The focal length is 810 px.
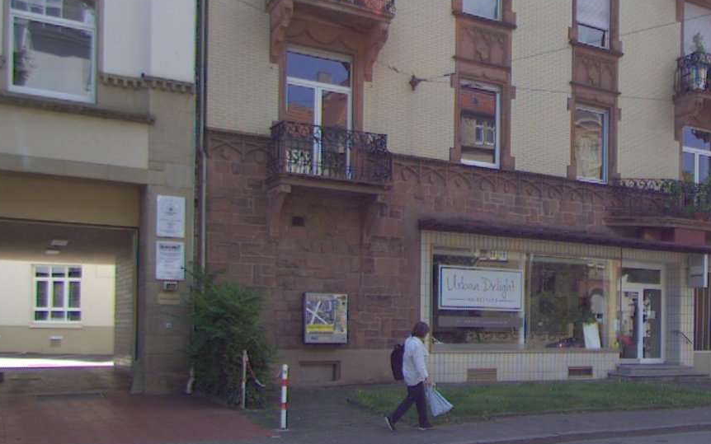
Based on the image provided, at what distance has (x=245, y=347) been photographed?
46.8ft

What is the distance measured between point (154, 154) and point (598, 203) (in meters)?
11.0

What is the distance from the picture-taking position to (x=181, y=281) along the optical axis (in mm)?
16642

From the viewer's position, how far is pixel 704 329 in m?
22.6

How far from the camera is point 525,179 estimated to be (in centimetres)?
2027

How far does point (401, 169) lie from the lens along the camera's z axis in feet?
62.3

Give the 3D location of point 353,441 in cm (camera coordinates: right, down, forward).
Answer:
(-3, 271, 1043)

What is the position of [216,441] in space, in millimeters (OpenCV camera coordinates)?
(-1680, 2605, 10336)

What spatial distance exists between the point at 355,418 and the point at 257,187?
6.87m

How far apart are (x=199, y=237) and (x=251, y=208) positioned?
121cm

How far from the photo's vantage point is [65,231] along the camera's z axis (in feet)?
67.1

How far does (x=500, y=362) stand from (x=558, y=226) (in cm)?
354

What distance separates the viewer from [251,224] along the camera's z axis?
17601 mm

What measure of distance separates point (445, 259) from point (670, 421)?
11608mm

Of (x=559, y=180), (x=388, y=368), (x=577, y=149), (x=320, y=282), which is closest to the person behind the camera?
(x=388, y=368)

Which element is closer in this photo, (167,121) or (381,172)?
(167,121)

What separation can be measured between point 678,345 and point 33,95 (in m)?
16.6

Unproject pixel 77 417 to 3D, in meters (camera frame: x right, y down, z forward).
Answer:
(-3.82, 2.67, 12.21)

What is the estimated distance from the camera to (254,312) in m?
17.4

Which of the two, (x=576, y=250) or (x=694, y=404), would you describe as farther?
(x=576, y=250)

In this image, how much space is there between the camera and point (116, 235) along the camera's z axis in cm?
2079

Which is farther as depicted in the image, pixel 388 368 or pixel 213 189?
pixel 213 189

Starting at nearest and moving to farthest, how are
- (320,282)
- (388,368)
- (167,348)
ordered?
(388,368) → (167,348) → (320,282)
